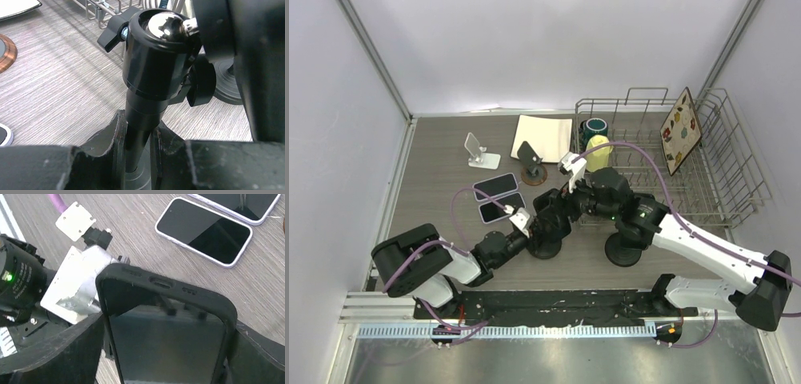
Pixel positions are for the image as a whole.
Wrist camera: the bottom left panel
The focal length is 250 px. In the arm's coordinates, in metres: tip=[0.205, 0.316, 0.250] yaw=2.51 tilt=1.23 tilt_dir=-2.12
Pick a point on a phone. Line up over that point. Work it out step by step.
Phone: at (164, 344)
Where the gripper would land: (203, 358)
Error right in the image ≈ 0.002 m
Error up in the image ≈ -0.012 m, after correcting for the viewing angle (in raw pixels, the point is above the landing spot)
Image right, in the arm's axes = (cos(yaw), sin(yaw)) = (cos(2.51), sin(2.51)) = (-0.807, 0.590)
Image up, in the arm's axes = (-sin(yaw), cos(yaw)) = (-0.590, -0.807)
Move = error right × image right + error up × image up = 0.002 × (-0.807, 0.590) + (-0.012) × (-0.590, -0.807) = (0.005, 0.011) m
New position = tip + move = (0.205, 0.316) + (0.005, 0.011) = (0.210, 0.327) m
Distance to move = √(0.005² + 0.011²) = 0.012 m
Already lined up (within 0.02 m)? 0.012 < 0.02, so yes
